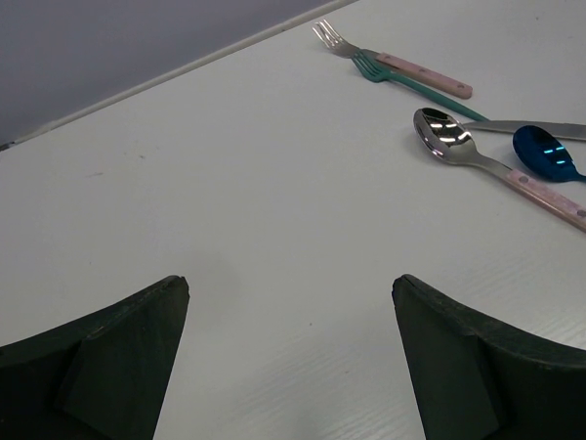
<question>Is the silver spoon at column 442, row 134 less than 0.3 metres from the gripper's fingertips? Reply YES or NO.</question>
<answer>YES</answer>
<question>Is the blue spoon at column 542, row 154 less than 0.5 metres from the gripper's fingertips? Reply YES or NO.</question>
<answer>YES</answer>
<question>Is the silver fork at column 327, row 34 less than 0.2 metres from the gripper's fingertips? Reply YES or NO.</question>
<answer>NO</answer>
